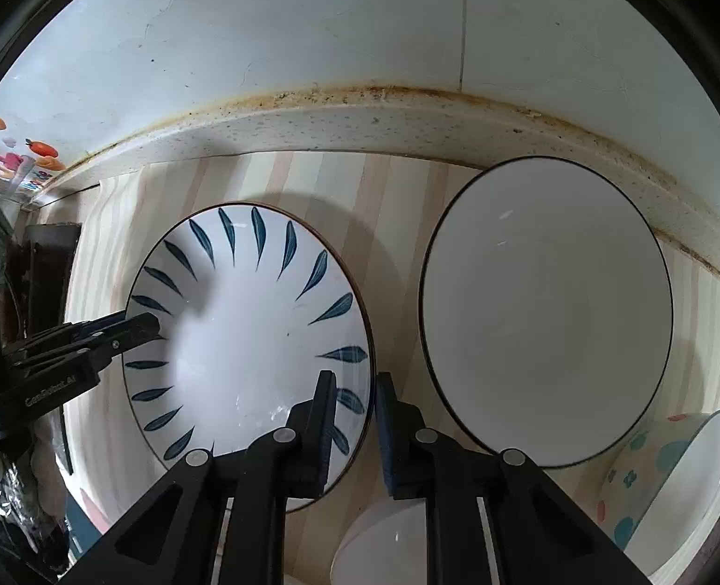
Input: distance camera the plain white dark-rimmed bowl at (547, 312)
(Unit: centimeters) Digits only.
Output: 12.4
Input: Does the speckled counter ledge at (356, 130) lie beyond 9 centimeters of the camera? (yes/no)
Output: Yes.
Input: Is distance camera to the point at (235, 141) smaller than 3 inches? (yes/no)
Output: No.
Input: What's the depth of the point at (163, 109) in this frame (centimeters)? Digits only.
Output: 12.8
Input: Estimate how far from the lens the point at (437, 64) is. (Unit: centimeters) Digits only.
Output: 8.2
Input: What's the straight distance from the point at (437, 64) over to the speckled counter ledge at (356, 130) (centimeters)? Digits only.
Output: 6.0
